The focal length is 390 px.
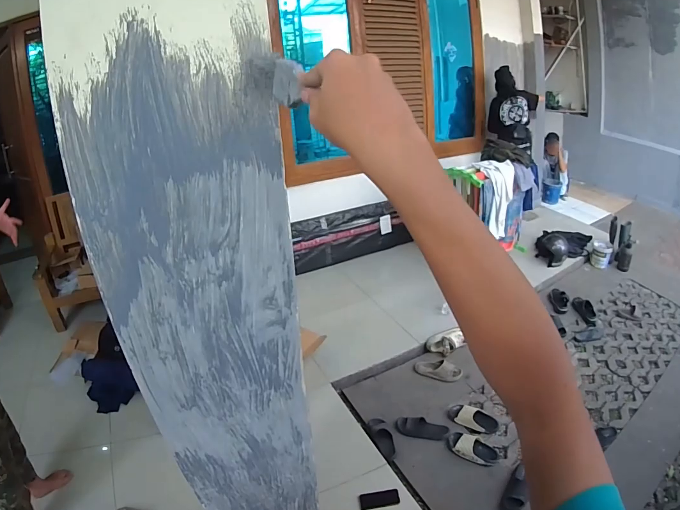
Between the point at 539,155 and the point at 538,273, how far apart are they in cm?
161.0

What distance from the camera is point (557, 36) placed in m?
3.671

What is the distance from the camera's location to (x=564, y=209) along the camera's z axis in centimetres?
365.3

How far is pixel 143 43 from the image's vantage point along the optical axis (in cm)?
33.5

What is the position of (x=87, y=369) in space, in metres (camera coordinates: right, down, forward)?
(-1.377, 0.673, 1.799)

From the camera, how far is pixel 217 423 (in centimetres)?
57.9

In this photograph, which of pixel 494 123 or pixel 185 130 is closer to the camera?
pixel 185 130

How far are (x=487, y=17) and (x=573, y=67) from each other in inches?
85.47

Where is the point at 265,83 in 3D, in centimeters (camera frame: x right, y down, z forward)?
(-7.9, -18.8, 39.8)

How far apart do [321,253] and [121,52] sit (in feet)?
8.252

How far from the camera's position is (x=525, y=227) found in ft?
10.889

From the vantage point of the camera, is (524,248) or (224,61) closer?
(224,61)

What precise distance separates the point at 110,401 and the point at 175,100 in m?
1.882

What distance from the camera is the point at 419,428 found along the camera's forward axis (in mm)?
1704

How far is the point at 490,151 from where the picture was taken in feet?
8.845

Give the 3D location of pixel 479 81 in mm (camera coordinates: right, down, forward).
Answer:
(1250, -1455, 3001)

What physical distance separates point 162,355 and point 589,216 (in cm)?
425.7

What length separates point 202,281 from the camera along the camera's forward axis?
18.64 inches

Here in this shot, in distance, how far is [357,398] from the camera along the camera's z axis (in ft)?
6.274

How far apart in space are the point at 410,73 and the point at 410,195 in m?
2.816
